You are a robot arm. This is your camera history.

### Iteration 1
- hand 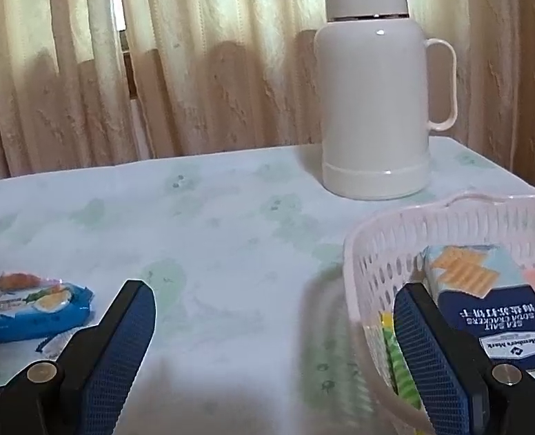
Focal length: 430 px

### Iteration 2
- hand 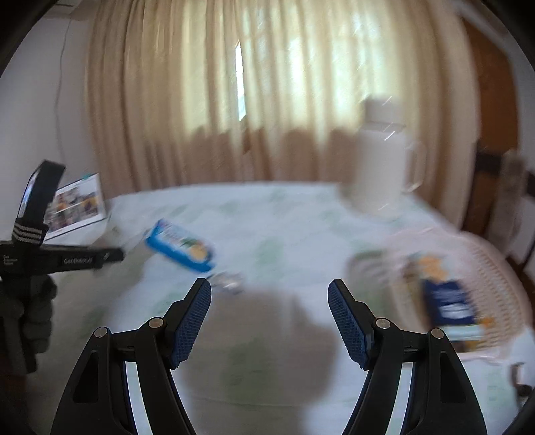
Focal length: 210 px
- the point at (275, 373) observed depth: 14.3 centimeters
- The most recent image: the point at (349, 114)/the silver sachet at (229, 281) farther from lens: the point at (349, 114)
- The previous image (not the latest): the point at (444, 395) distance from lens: 7.8 centimeters
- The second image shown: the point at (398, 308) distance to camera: 14.6 centimeters
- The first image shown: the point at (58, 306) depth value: 27.0 centimeters
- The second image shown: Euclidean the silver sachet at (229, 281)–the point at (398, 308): 19.7 centimeters
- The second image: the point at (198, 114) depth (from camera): 86.2 centimeters
